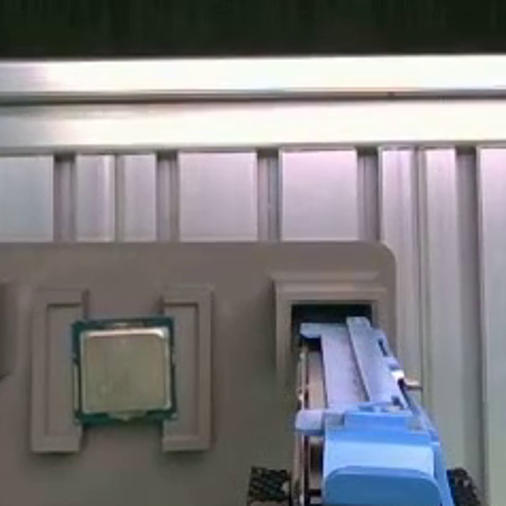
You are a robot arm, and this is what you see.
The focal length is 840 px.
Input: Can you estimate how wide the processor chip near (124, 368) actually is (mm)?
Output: Maybe 36 mm.
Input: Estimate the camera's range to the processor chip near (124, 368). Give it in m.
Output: Close to 0.304 m.
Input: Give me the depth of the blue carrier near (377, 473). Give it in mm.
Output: It's roughly 127 mm from the lens.
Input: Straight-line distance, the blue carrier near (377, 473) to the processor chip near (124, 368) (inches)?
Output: Close to 7.7 in.
